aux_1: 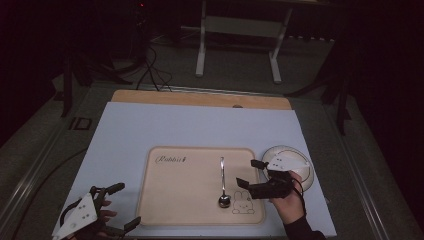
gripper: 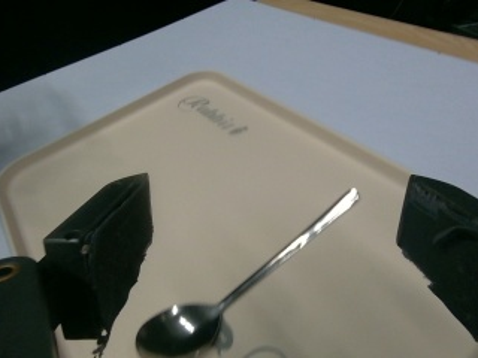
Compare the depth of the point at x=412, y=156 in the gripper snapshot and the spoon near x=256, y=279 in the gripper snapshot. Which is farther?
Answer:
the point at x=412, y=156 in the gripper snapshot
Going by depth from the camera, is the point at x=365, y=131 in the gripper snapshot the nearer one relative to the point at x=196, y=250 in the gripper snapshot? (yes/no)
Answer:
no
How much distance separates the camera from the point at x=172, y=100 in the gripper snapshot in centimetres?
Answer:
38.6 cm
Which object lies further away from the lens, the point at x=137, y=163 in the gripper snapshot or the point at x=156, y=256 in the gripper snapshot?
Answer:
the point at x=137, y=163 in the gripper snapshot
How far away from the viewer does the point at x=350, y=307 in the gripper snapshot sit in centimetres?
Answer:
19.5 cm
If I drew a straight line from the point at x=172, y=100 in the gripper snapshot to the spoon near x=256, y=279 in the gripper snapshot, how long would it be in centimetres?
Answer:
25.1 cm
